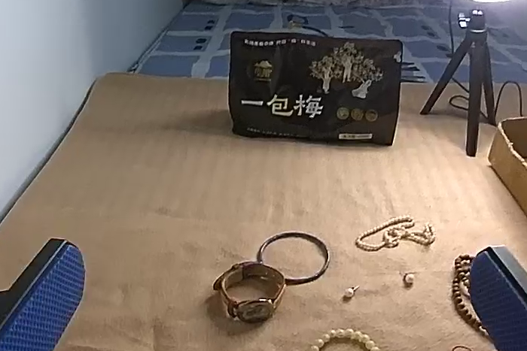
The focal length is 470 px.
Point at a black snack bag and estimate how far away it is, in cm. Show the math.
Position in the image: (293, 83)
Endpoints: (229, 80), (399, 91)
Span in pixels = √((399 − 229)² + (91 − 80)²) = 170 px
True span ≈ 23.3 cm
Distance from the camera = focal length × true span ÷ span in pixels = 470 × 23.3 ÷ 170 = 64.4 cm
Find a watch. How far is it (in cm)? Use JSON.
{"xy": [248, 310], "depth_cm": 37.2}
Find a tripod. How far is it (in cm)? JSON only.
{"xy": [473, 45], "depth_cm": 61.9}
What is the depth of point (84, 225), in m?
0.473
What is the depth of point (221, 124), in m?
0.689
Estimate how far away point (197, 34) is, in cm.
112.4
